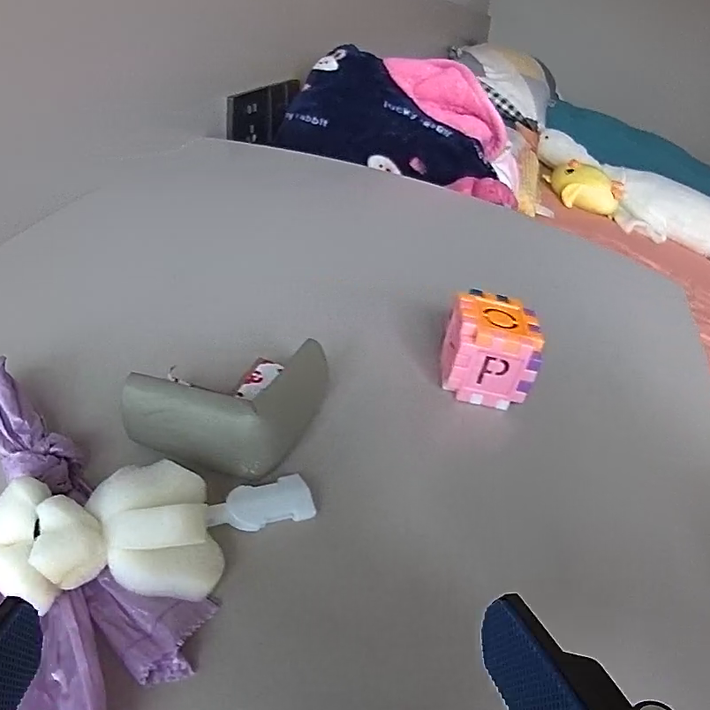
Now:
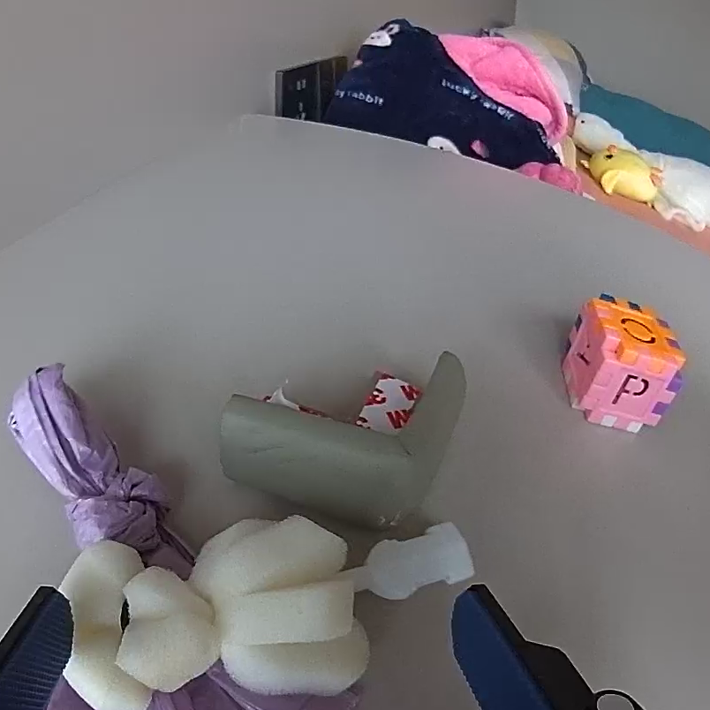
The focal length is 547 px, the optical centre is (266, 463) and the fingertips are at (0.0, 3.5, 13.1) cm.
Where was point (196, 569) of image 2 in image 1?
[91, 498]
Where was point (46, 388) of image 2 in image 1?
out of view
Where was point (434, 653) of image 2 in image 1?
[283, 578]
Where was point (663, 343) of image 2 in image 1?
[524, 329]
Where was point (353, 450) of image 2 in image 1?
[217, 412]
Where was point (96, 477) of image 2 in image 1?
[25, 439]
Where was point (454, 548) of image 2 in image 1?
[298, 493]
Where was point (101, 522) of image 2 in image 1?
[25, 468]
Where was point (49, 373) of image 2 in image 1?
out of view
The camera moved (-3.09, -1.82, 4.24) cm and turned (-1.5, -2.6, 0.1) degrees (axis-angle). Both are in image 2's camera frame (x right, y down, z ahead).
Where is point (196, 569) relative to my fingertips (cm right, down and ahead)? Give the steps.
Match in image 1: (91, 498)
Lens distortion: small
Corrected for the turn = (91, 498) rotated by (1.5, 2.6, -0.1) degrees = (118, 484)
Disparity in y = 484 − 569 = -85 px
Pixels from centre = 484 − 463 = 21 px
Depth = (focal length × move down − pixels from centre × move ahead) / disparity = (547 × (-1.82) − 21 × 4.24) / (-85) = (-995.54 − 89.04) / (-85) = -1084.58 / (-85) = 12.8 cm
Right of the camera = (x − centre x) × depth / focal length = (196 − 266) × 12.8 / 547 = -1.6 cm
Down from the camera = (y − centre y) × depth / focal length = (569 − 463) × 12.8 / 547 = 2.5 cm
From the fingertips = (right, down, depth) − fingertips = (-1.6, 2.5, 12.8) − (0.0, 3.5, 13.1) = (-1.6, -1.0, -0.3) cm
Between the fingers? maybe
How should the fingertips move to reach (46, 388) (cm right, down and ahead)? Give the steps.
Match in image 1: out of view, so can't triangulate
Depth ≈ 15.7 cm
Right of the camera ≈ -6.8 cm
Down from the camera ≈ -2.3 cm
From the fingertips = (right, down, depth) − fingertips = (-6.8, -2.3, 15.7) − (0.0, 3.5, 13.1) = (-6.8, -5.8, 2.6) cm
Between the fingers? no
